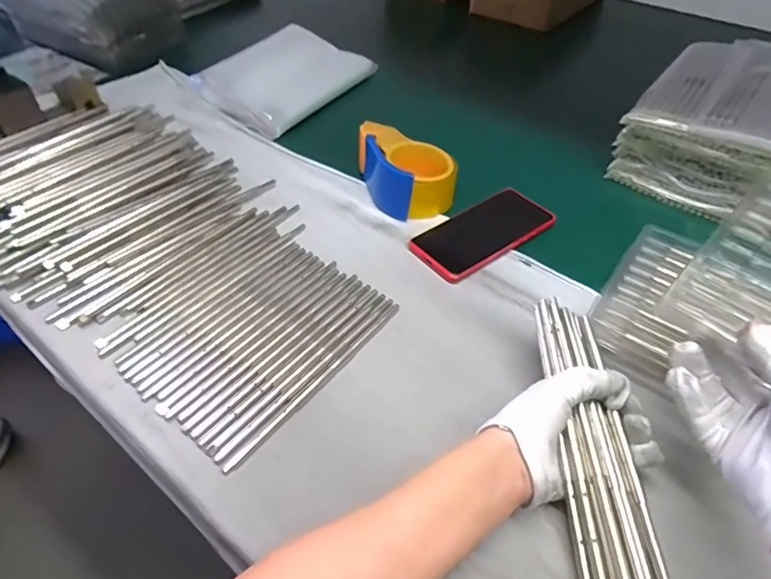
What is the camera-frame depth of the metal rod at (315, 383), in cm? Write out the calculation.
Opposite edges: (224, 473), (395, 303)
Actual size parallel to the image plane ≈ 21.6 cm
Apparent size = sqrt((395 - 224)^2 + (473 - 303)^2) = 241 px
Focal length ≈ 510 px
Depth = focal length * actual size / apparent size = 510 * 21.6 / 241 = 45.7 cm
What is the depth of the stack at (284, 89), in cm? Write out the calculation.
Opposite edges: (191, 79), (376, 65)
Actual size parallel to the image plane ≈ 28.9 cm
Apparent size = sqrt((376 - 191)^2 + (79 - 65)^2) = 186 px
Depth = focal length * actual size / apparent size = 510 * 28.9 / 186 = 79.2 cm
